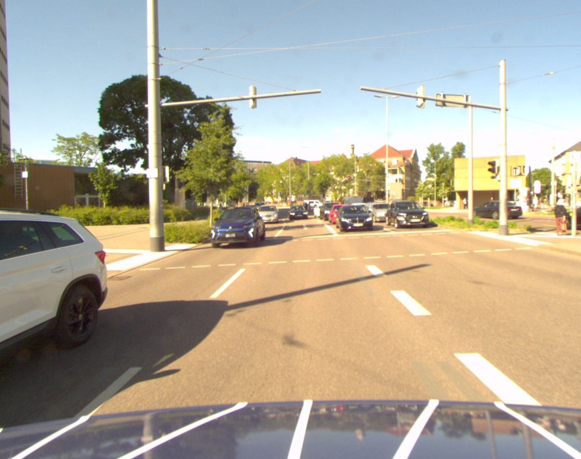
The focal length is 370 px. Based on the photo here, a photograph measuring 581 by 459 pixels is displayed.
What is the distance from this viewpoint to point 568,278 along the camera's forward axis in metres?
7.56

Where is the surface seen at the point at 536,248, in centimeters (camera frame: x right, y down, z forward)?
(800, 60, 1168)

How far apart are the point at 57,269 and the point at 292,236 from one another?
15.5 metres

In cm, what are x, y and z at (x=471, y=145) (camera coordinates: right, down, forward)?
(1059, -488, 2086)

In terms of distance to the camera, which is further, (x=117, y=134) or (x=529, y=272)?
(x=117, y=134)

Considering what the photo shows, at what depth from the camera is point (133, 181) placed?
2357 inches

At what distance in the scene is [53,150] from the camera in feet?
265

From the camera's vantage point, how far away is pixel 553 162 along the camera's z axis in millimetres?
33337

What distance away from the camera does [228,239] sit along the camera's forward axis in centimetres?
1420

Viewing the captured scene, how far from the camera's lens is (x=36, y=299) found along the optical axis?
3968 mm

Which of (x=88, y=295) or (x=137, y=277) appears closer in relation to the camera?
(x=88, y=295)

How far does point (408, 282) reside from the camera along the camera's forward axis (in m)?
7.94

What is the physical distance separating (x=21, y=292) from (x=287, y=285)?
5.08 m

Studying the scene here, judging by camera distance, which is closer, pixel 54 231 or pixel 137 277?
pixel 54 231

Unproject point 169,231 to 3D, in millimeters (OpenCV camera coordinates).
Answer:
(-5376, 77, 17075)

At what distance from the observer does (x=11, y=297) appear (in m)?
3.70

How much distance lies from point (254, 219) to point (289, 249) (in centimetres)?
209

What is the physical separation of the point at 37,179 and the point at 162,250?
86.9ft

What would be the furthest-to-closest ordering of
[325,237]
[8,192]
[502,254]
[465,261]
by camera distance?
[8,192] > [325,237] > [502,254] > [465,261]

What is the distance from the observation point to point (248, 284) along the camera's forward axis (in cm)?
858

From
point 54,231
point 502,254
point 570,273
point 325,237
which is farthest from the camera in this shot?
point 325,237

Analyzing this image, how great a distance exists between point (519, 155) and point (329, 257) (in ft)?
160

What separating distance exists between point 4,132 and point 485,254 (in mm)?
69695
